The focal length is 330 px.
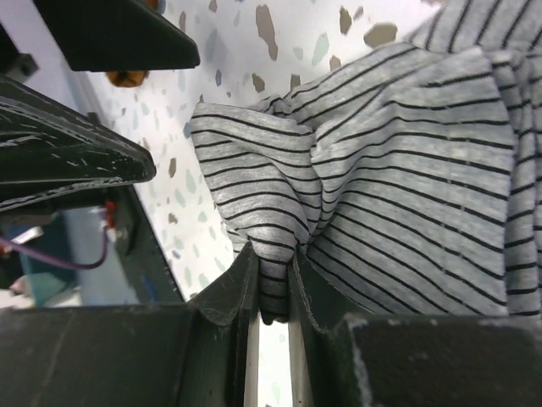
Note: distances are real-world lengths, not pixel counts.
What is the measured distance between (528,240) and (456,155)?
3.1 cm

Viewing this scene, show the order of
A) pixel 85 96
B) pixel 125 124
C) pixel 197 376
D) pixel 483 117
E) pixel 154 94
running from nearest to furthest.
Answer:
pixel 197 376 < pixel 483 117 < pixel 154 94 < pixel 125 124 < pixel 85 96

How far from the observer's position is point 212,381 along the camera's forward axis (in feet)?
0.176

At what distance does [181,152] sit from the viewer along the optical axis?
10.44 inches

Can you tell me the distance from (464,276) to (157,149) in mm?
270

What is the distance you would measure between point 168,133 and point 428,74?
0.227 metres

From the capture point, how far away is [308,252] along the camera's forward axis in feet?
0.481

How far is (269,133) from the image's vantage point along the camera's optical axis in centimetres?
12.0

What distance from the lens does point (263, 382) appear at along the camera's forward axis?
0.727ft

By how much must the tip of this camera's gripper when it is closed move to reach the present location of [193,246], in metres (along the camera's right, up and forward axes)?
(-0.068, -0.013, 0.124)

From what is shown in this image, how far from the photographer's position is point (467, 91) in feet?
0.312

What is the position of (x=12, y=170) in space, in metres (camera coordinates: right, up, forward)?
(-0.095, 0.014, 0.117)

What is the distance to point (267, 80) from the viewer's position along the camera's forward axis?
175 millimetres

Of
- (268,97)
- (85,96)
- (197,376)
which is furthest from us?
(85,96)

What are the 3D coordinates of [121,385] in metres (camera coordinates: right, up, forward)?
(-0.014, -0.016, 0.029)

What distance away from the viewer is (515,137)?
9.1cm

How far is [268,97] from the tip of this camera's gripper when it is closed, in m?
0.072

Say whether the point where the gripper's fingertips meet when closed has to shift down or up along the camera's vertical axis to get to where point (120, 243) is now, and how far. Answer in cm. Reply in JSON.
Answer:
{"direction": "down", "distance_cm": 2.6}

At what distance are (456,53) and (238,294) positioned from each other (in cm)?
9.4

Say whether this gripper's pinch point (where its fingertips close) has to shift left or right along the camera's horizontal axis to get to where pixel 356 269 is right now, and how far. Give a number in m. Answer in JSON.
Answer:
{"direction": "right", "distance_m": 0.032}

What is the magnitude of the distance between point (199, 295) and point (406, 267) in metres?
0.072

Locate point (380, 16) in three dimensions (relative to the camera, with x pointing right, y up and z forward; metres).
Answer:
(0.038, 0.071, 0.121)

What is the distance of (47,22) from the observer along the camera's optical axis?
0.168 metres

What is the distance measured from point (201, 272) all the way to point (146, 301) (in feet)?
0.490

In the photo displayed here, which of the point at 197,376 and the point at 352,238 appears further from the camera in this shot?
the point at 352,238

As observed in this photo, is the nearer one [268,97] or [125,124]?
[268,97]
